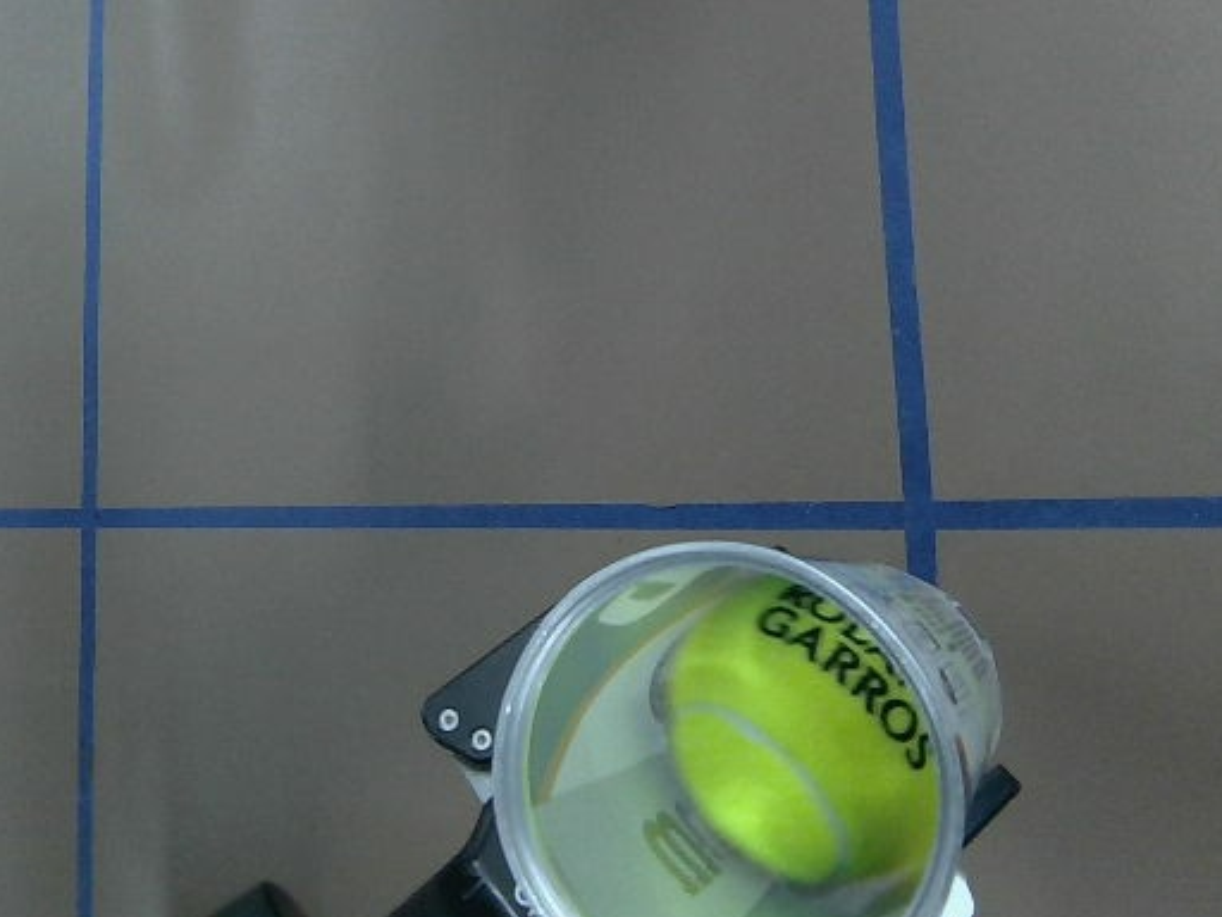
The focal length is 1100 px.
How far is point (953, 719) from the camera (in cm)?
19.0
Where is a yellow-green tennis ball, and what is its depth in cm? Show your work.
Pixel: (803, 743)
Opposite edges: (719, 834), (891, 662)
Size in pixels = √((891 − 719)² + (834 − 662)²) = 243 px
Physical size ≈ 4.5 cm
Distance = focal length × physical size / size in pixels = 1100 × 4.5 / 243 = 20.4 cm
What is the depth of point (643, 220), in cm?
44.0
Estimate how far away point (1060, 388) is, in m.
0.371
